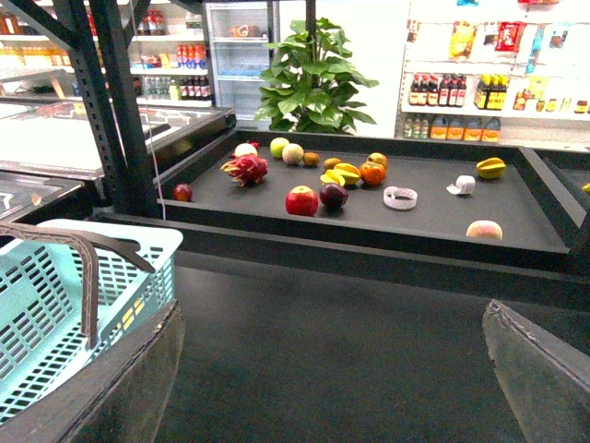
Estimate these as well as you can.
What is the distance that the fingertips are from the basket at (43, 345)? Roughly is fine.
My estimate: 6 centimeters.
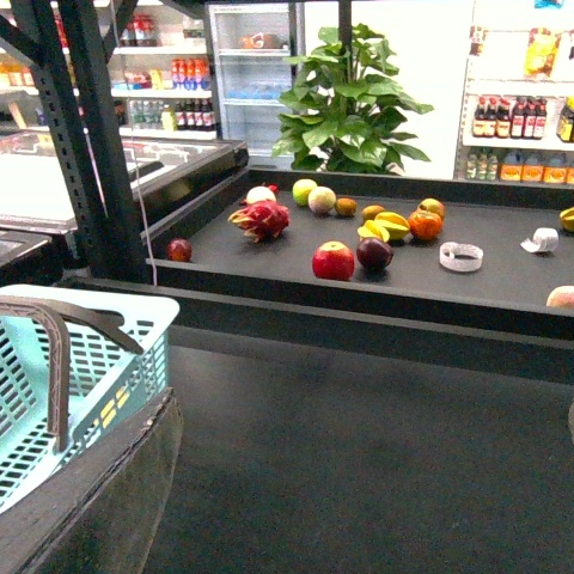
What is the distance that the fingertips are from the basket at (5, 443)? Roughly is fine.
My estimate: 6 centimeters.
